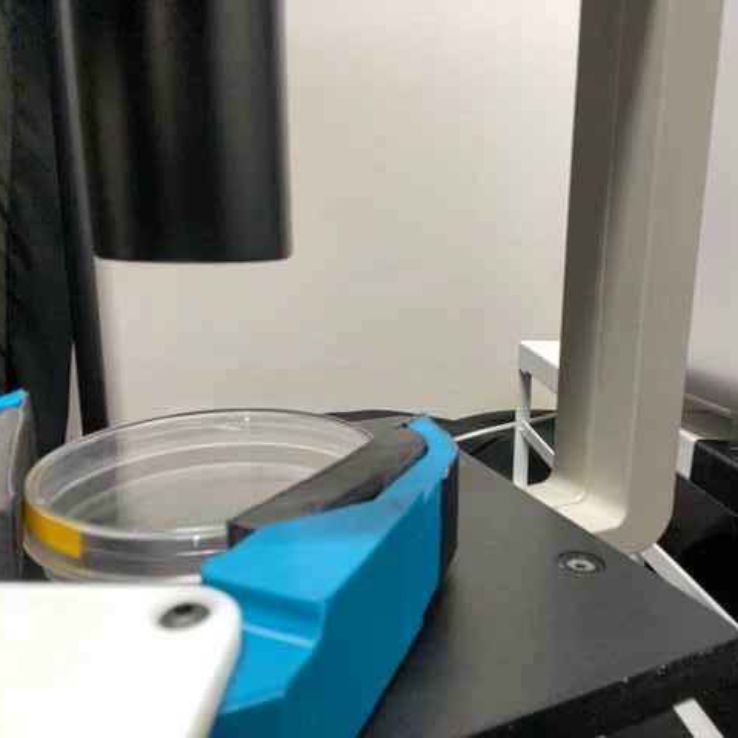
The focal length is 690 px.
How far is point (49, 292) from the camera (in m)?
0.82
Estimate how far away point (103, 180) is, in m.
0.14
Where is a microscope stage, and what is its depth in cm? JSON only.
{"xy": [546, 631], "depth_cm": 15.2}
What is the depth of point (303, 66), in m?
0.84
